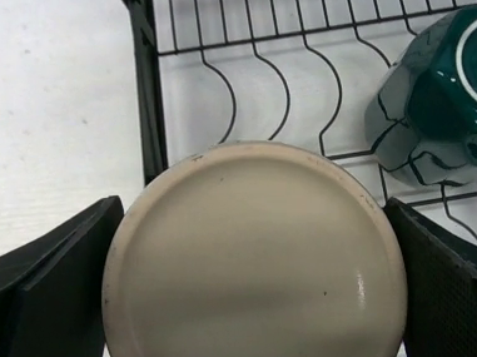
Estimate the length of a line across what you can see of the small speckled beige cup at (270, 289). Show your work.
True span ~ 6.7 cm
Opposite edges: (103, 289), (405, 289)
Apparent span = 405 - 103 = 302 px
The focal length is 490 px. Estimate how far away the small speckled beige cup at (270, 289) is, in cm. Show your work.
Depth = focal length * true span / apparent span = 490 * 6.7 / 302 = 10.9 cm
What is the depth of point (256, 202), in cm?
11.1
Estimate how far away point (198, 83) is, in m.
0.35
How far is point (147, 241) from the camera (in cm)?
11.0
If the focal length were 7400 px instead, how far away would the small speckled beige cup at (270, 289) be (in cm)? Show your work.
Depth = focal length * true span / apparent span = 7400 * 6.7 / 302 = 164.2 cm
